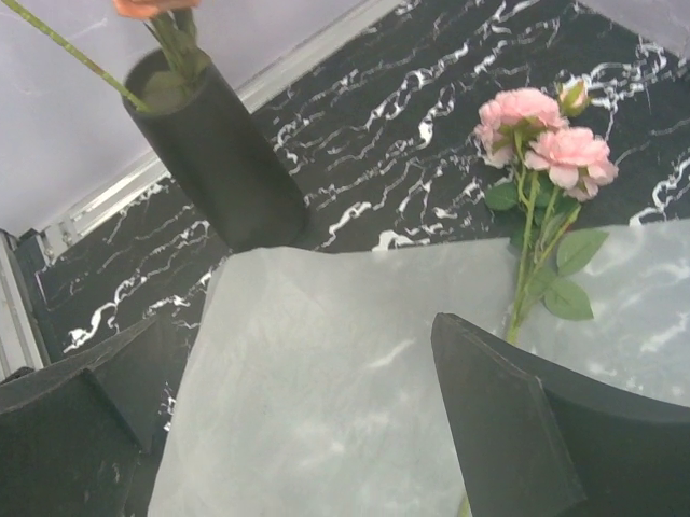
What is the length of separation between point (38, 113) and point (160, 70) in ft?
1.000

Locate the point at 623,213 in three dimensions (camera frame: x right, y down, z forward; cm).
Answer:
(25.1, -4.0, 44.1)

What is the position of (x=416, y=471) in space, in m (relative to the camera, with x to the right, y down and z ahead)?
(0.058, 0.174, 0.385)

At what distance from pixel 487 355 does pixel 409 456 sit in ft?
1.044

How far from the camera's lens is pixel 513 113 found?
0.434 meters

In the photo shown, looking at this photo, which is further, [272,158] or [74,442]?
[272,158]

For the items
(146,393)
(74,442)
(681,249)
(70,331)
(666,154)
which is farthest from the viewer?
(70,331)

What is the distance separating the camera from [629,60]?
504mm

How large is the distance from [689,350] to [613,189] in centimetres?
15.4

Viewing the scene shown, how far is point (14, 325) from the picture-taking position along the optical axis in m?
0.530

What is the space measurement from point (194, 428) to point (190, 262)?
0.606 feet

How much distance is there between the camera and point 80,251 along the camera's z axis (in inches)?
21.78

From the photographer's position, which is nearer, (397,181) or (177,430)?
(177,430)

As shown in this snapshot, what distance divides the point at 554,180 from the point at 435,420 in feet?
0.749

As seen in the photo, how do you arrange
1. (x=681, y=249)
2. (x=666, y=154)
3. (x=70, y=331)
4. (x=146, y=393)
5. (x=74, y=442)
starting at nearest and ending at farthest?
(x=74, y=442)
(x=146, y=393)
(x=681, y=249)
(x=666, y=154)
(x=70, y=331)

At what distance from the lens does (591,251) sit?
0.426 m

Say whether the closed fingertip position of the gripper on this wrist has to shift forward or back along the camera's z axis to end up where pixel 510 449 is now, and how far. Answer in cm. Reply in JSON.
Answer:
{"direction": "back", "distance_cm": 5.3}

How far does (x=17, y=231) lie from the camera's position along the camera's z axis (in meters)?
0.617

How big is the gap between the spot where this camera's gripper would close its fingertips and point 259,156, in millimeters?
275

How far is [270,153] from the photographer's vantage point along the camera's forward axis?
1.347 feet

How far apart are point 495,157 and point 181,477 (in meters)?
0.425

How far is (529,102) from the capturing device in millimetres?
431

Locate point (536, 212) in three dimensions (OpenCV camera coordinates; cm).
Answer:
(17.2, -4.1, 43.7)

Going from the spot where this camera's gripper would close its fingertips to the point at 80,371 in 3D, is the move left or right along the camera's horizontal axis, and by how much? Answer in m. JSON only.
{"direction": "left", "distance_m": 0.040}

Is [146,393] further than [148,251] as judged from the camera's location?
No

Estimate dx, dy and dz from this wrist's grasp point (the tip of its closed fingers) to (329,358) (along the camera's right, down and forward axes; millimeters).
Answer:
(-1, 71, 281)

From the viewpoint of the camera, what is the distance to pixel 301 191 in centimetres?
49.7
